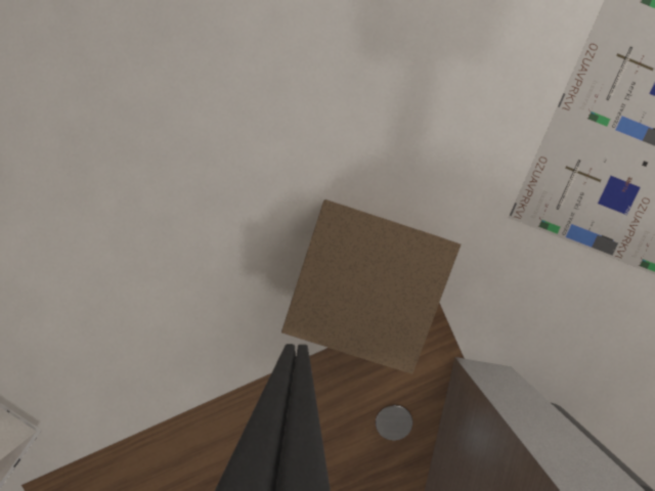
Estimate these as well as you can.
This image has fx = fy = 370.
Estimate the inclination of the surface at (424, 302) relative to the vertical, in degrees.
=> approximately 90°
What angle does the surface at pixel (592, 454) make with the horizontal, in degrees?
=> approximately 90°
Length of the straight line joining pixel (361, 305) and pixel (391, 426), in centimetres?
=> approximately 8.8 cm
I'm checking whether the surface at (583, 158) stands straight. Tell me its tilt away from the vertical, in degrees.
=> approximately 90°
